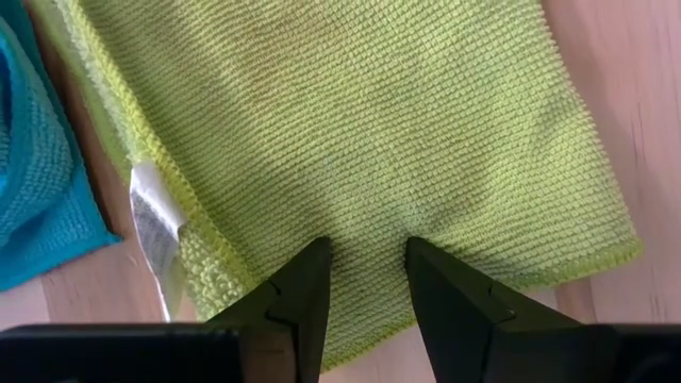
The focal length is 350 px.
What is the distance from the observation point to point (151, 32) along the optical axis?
0.353 feet

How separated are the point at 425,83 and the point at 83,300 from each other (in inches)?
5.52

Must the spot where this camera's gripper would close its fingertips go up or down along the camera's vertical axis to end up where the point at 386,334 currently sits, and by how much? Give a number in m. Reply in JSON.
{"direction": "down", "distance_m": 0.025}

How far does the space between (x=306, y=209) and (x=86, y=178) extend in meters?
0.075

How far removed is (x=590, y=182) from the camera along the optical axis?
0.316 ft

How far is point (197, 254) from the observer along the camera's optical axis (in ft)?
0.344

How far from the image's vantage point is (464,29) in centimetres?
10.1

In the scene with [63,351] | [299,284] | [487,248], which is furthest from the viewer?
[487,248]

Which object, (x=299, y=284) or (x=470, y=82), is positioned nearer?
(x=299, y=284)

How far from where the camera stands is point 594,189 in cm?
9.6

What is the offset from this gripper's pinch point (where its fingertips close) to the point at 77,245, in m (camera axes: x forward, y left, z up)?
(0.004, 0.098, 0.002)

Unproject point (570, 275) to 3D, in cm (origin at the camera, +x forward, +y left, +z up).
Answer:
(9.9, -6.6, -2.3)

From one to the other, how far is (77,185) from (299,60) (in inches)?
3.30

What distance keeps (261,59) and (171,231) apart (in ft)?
0.193

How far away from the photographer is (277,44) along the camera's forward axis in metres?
0.105

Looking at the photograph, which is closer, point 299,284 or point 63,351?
point 63,351

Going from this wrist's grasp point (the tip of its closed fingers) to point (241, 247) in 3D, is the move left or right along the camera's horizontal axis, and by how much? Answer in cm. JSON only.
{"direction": "left", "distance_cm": 4.2}

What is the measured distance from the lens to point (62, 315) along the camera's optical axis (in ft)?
0.410

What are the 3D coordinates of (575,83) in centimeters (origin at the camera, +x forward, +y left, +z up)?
(10.3, -7.0, 3.4)

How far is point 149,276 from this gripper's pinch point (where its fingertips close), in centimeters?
8.0

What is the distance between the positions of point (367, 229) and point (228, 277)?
1.77 inches

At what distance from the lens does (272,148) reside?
0.105m

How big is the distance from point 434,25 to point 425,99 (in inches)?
0.87

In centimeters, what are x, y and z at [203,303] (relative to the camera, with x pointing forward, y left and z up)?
(10.6, 4.3, -3.4)

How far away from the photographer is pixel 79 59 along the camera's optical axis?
0.111m

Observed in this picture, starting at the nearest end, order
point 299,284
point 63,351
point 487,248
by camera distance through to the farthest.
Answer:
point 63,351, point 299,284, point 487,248

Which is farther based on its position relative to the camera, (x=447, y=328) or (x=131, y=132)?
(x=131, y=132)
